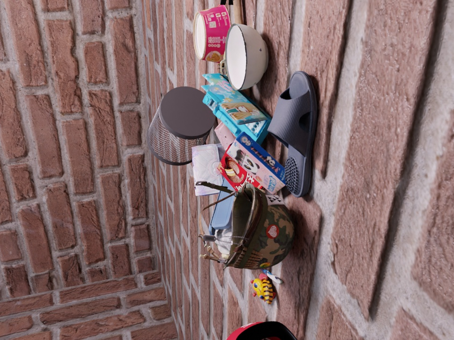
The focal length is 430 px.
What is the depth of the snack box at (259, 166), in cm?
100.0
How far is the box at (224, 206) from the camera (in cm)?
124.5
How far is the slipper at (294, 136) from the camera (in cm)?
87.8
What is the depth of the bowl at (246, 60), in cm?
103.5
